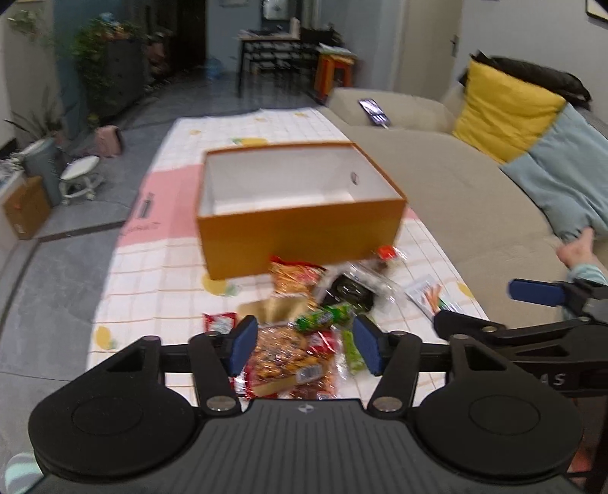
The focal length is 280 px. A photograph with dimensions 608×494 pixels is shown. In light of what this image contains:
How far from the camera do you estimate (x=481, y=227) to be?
23.17 inches

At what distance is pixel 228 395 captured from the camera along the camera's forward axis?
0.208 ft

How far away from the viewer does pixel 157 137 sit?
5.571ft

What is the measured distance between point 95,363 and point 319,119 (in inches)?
38.30

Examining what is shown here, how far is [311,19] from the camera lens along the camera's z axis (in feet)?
11.251

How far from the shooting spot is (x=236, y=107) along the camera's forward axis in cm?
227.5

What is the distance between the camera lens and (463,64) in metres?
1.238

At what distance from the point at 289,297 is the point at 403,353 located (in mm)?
263

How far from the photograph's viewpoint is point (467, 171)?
79.9 centimetres

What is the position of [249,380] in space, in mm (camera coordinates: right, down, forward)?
(-60, 135, 279)

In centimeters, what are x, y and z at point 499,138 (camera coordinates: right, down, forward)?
(73.7, -44.3, 83.0)

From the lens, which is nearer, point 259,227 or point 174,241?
point 259,227

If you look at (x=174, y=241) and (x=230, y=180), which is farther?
(x=230, y=180)

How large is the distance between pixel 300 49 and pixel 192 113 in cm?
174.5

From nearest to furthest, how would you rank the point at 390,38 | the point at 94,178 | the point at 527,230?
the point at 527,230 → the point at 94,178 → the point at 390,38

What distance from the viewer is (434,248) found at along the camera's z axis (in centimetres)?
50.5

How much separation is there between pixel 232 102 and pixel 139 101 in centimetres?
121.4
